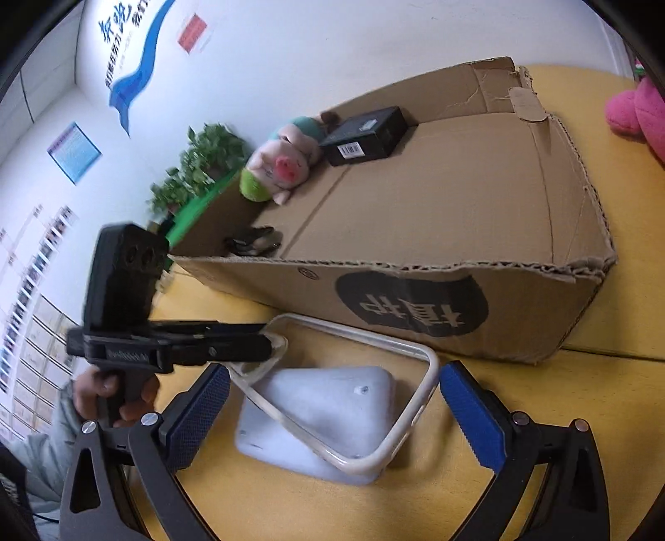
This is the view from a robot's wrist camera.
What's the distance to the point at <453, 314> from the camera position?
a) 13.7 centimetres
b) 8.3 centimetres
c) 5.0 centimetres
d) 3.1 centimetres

b

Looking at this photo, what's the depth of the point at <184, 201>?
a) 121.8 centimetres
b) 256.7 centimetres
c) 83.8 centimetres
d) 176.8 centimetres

d

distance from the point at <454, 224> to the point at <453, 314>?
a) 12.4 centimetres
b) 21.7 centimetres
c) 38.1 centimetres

a

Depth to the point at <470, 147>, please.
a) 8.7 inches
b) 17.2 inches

a

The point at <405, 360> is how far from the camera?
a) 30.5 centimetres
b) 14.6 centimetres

b

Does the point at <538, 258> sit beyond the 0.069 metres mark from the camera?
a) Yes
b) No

a

